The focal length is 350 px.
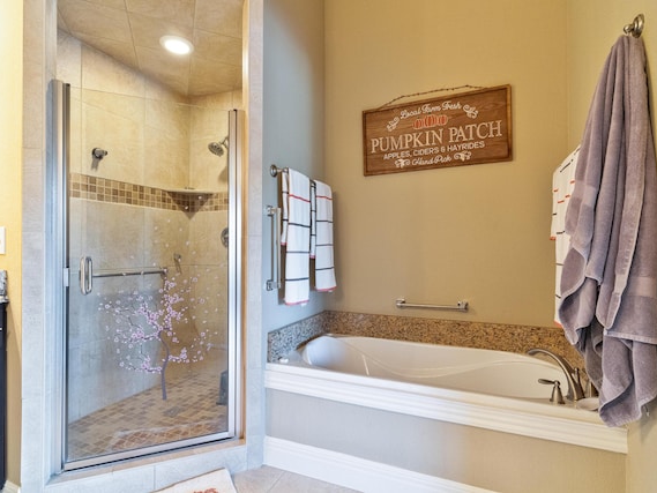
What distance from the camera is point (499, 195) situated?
2.22 m

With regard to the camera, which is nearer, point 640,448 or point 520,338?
point 640,448

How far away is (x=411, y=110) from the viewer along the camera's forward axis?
2.42 metres

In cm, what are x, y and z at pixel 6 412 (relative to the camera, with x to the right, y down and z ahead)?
(-145, 75, 156)

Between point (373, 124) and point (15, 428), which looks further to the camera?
point (373, 124)

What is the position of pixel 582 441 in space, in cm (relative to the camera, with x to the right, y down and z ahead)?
(95, 73, 131)

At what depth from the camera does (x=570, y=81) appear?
2014mm

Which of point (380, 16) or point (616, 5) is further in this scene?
point (380, 16)

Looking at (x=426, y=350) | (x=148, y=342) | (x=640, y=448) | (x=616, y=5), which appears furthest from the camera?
(x=426, y=350)

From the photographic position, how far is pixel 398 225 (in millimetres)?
2477

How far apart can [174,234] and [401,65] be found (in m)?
1.91

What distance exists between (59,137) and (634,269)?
2.31 metres

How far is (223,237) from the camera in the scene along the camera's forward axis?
1.91m

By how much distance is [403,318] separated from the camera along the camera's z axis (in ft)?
8.01

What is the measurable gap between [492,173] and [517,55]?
2.42 feet

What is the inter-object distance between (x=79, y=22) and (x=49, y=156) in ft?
3.70

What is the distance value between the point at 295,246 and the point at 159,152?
1.00m

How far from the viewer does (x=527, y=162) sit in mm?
2155

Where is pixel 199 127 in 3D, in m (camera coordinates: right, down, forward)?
(-0.76, -0.70, 2.03)

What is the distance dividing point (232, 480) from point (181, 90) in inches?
103

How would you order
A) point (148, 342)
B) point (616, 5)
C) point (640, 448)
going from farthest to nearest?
point (148, 342) > point (616, 5) > point (640, 448)

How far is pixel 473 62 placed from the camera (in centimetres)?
227

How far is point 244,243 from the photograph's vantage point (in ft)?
6.17
